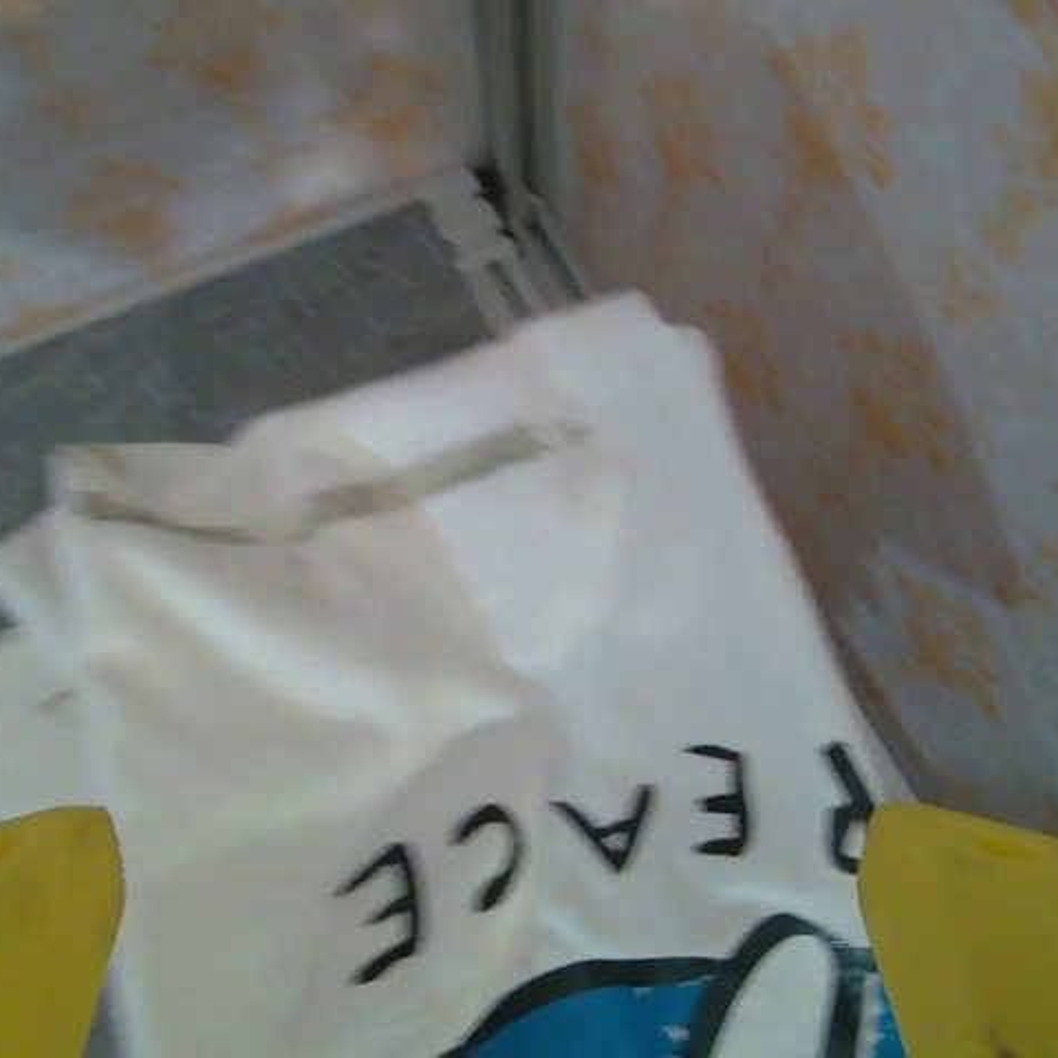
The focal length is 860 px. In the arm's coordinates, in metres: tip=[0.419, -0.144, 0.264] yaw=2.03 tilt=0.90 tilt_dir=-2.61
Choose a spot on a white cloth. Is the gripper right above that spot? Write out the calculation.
White cloth: pixel (450, 660)
Where the gripper would land: (535, 892)
Offset right in the picture: about -0.019 m
Offset up in the picture: about 0.055 m
Picture right, in the arm's axes = (cos(yaw), sin(yaw)) = (cos(2.03), sin(2.03)) = (-0.443, 0.896)
Picture up, in the arm's axes = (-sin(yaw), cos(yaw)) = (-0.896, -0.443)
Move = offset right * picture right + offset up * picture up = -0.019 * (-0.443, 0.896) + 0.055 * (-0.896, -0.443) = (-0.041, -0.041) m
New position = tip + move = (0.419, -0.144) + (-0.041, -0.041) = (0.378, -0.185) m
Length of the move = sqrt((-0.041)^2 + (-0.041)^2) = 0.058 m
Lined up (within 0.02 m)? 0.058 >= 0.02, so no
